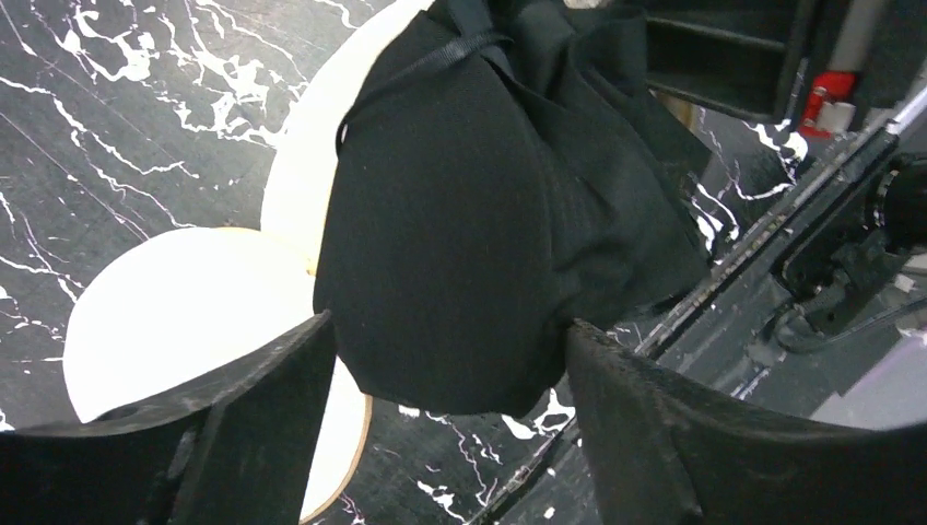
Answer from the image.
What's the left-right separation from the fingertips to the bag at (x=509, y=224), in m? right 0.017 metres
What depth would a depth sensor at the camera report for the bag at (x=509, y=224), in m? about 0.134 metres
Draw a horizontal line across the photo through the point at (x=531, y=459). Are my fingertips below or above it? above
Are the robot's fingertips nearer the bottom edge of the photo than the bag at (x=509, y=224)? yes
